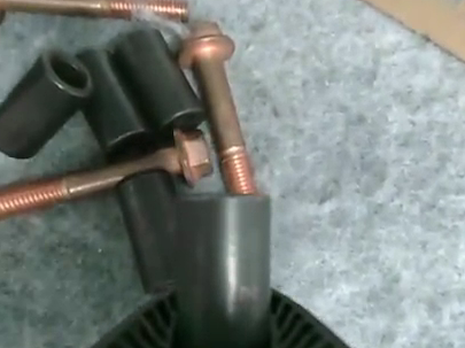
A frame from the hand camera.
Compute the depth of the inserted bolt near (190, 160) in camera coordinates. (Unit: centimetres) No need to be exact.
16

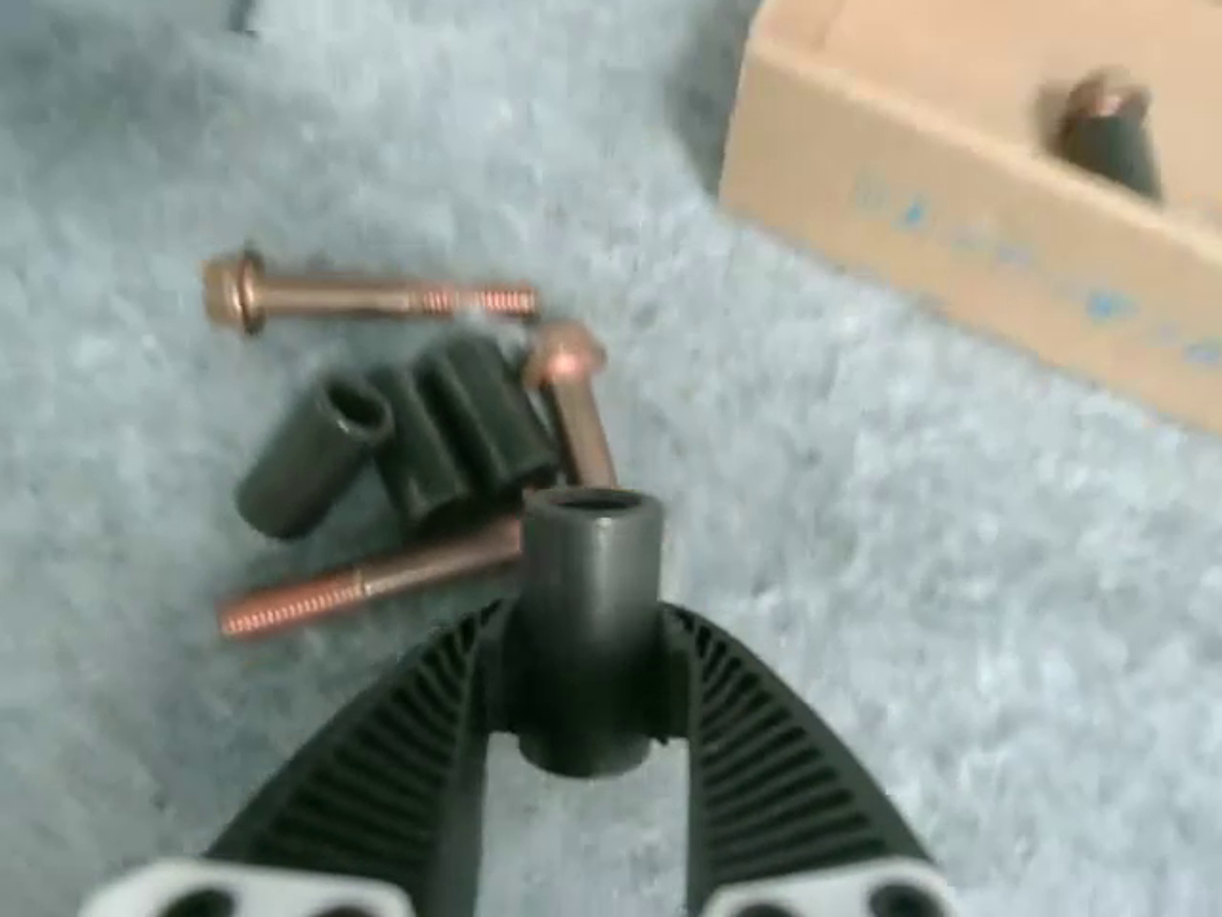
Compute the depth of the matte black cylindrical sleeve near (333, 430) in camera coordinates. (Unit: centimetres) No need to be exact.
16

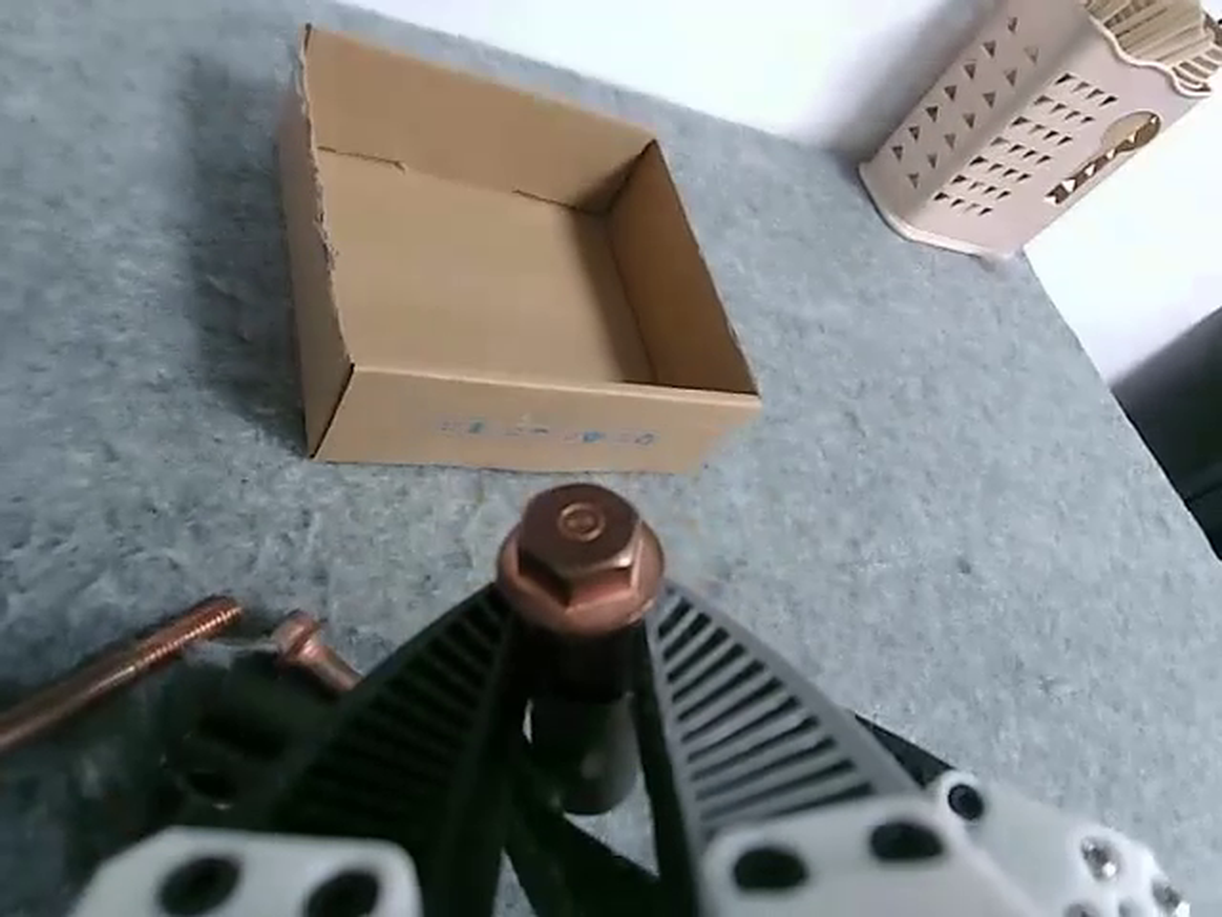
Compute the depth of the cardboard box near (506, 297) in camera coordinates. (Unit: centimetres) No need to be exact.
35

